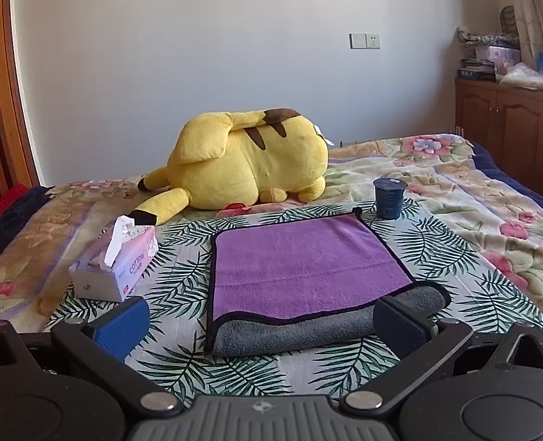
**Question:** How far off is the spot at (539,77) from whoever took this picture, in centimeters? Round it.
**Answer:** It's 115 cm away.

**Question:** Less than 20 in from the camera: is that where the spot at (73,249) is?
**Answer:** no

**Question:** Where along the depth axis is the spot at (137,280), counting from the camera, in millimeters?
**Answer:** Somewhere near 512 mm.

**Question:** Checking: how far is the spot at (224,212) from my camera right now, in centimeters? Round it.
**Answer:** Somewhere near 76 cm.

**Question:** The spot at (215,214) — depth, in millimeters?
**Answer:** Close to 759 mm.

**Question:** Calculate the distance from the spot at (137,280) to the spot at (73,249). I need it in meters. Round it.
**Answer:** Just about 0.23 m.

